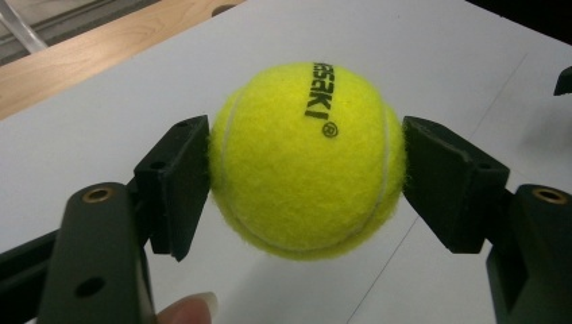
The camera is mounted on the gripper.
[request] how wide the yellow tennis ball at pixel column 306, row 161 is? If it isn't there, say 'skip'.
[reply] approx. 0.066 m
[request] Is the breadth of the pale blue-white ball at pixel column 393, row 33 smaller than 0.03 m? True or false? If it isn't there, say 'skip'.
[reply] skip
